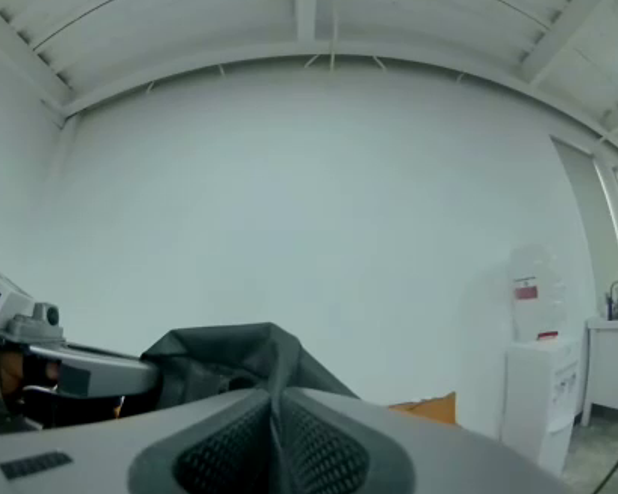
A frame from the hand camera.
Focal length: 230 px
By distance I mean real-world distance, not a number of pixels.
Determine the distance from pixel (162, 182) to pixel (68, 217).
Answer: ~74.7 cm
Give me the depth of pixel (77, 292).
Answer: ~89.1 cm
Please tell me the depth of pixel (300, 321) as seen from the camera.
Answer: ~96.5 cm
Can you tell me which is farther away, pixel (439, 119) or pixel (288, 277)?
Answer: pixel (439, 119)
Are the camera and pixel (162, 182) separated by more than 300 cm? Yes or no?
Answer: no
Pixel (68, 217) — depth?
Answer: ~100.7 cm
